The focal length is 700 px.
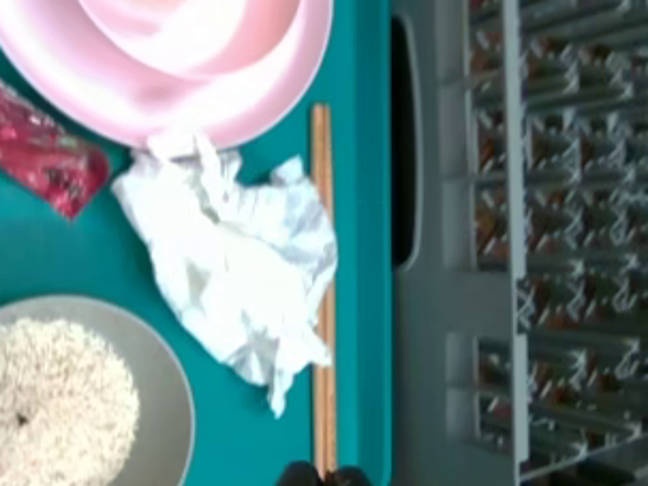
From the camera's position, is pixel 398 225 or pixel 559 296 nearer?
pixel 398 225

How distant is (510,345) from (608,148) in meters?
0.225

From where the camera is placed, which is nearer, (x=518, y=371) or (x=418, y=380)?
(x=518, y=371)

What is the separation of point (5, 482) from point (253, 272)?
14.5cm

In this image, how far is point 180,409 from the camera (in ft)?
1.041

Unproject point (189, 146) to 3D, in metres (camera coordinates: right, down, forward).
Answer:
(-0.065, -0.047, 0.338)

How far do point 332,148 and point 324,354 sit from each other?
0.392ft

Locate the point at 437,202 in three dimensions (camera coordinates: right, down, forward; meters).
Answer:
(0.064, -0.023, 0.395)

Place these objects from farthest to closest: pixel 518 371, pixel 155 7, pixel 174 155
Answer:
pixel 518 371, pixel 174 155, pixel 155 7

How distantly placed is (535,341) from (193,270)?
10.03 inches

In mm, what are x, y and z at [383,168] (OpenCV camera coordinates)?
(36, -44, 414)

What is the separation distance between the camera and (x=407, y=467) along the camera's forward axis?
42.2cm

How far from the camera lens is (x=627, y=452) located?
51.1cm

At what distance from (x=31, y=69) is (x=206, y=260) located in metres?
0.115

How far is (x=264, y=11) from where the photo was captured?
330 mm

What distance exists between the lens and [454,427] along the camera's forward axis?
0.393 meters

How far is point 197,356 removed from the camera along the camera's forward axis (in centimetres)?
36.6

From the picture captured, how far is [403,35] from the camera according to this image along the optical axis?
0.409m

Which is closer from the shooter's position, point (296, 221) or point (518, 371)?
point (518, 371)

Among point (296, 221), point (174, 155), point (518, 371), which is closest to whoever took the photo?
point (174, 155)

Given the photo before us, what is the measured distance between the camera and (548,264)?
481 millimetres

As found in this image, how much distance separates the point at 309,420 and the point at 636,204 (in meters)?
0.308

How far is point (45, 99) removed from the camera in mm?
304
